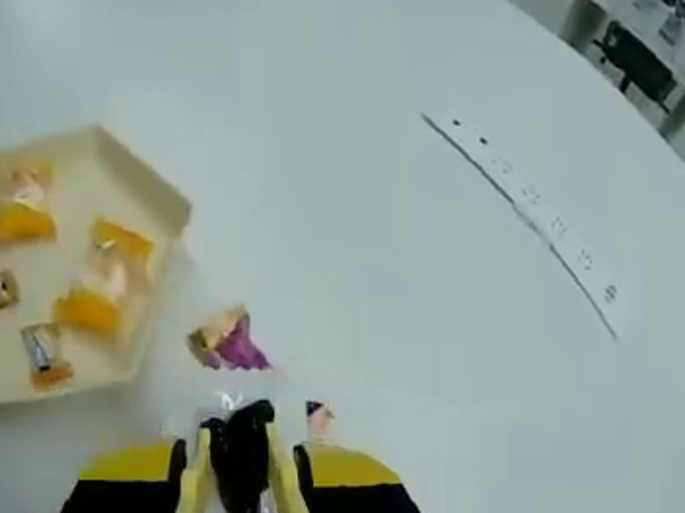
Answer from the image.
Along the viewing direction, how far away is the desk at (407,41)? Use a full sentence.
The desk at (407,41) lies at roughly 491 millimeters from the camera.
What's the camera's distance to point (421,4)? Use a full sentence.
The estimated depth of point (421,4) from the camera is 587 millimeters.
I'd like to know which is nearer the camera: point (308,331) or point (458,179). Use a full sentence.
Between point (308,331) and point (458,179), the lens is nearest to point (308,331).
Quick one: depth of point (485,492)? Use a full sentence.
The depth at point (485,492) is 228 millimeters.
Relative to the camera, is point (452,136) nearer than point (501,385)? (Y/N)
N
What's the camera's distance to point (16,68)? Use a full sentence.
The distance between the camera and point (16,68) comes out to 319 millimeters.
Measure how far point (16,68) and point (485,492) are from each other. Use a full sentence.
Point (16,68) and point (485,492) are 594 millimeters apart.
